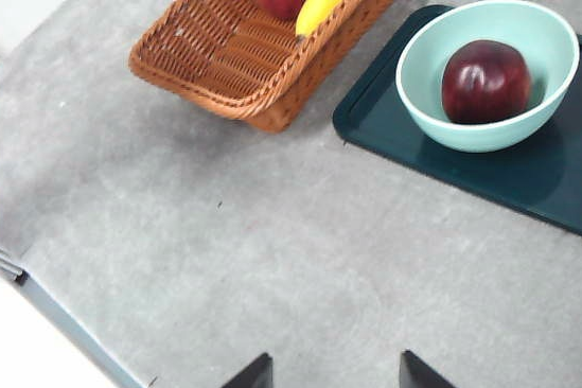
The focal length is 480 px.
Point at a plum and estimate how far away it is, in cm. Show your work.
Position in the image: (485, 82)
Edge pixels: (442, 82), (531, 82)
Size in pixels = 531 - 442 = 89 px
Real size: about 6.0 cm
Distance = focal length * real size / size in pixels = 480 * 6.0 / 89 = 32.4 cm
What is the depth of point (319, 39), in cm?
38.7
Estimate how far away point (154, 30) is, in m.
0.468
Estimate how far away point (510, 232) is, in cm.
32.9
